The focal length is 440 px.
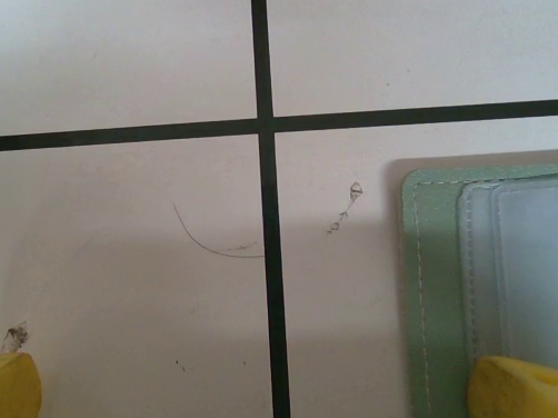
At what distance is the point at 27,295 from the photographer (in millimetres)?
101

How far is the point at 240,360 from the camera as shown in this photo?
100mm

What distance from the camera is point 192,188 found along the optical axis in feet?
0.346

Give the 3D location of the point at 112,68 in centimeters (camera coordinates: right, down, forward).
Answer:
(-4.2, -3.6, 11.0)

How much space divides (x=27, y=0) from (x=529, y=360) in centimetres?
15.2

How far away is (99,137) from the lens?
0.107 metres

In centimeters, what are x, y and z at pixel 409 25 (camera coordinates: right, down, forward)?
(3.2, -4.6, 11.2)

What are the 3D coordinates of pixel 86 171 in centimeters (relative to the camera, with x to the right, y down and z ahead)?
(-4.8, -0.9, 10.6)

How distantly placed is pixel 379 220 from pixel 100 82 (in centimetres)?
7.7

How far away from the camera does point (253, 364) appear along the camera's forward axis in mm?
99

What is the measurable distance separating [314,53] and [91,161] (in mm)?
61

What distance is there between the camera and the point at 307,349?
10.0 cm

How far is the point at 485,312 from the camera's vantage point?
0.101 m

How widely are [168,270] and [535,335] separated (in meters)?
0.084

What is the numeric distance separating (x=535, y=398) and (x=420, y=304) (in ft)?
0.096

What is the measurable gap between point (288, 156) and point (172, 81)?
0.035 meters

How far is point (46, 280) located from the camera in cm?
10.2

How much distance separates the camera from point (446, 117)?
10.9 cm
